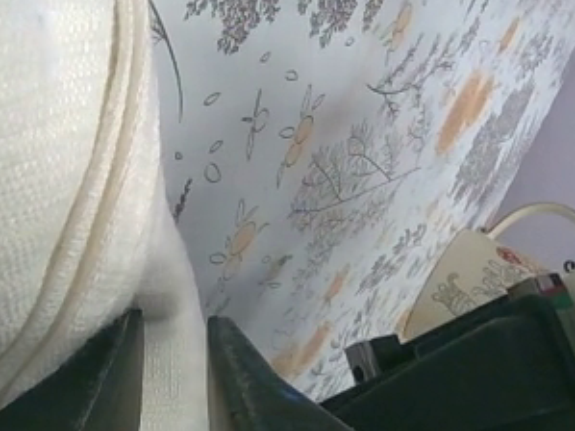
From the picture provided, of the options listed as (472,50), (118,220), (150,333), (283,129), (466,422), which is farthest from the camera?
(472,50)

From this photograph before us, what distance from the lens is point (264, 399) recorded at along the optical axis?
9.7 centimetres

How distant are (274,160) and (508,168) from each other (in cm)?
51.9

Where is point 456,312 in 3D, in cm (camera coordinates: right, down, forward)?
(12.4, 7.3, 58.2)

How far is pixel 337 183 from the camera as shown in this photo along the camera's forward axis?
282mm

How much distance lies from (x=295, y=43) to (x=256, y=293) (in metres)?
0.096

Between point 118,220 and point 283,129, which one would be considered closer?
point 118,220

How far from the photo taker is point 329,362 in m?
0.419

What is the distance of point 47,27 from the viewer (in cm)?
8.8

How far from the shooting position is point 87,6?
97mm

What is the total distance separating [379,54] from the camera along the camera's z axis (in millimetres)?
256

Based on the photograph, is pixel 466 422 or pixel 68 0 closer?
pixel 68 0

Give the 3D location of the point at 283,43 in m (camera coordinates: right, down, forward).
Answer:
(-0.001, -0.042, 0.188)

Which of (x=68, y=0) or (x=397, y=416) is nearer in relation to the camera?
(x=68, y=0)

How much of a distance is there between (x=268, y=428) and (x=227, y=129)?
107 millimetres

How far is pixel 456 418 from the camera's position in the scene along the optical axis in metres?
0.181

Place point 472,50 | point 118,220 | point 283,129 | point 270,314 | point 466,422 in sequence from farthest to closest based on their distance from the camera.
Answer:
point 472,50
point 270,314
point 283,129
point 466,422
point 118,220

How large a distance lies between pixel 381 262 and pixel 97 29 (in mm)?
325

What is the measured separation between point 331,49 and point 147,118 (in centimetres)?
10.7

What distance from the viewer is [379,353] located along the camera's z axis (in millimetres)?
247

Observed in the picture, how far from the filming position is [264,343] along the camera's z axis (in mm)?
297

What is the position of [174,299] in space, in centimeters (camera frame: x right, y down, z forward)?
(-2.3, 1.7, 14.8)

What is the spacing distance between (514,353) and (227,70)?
8.9 cm
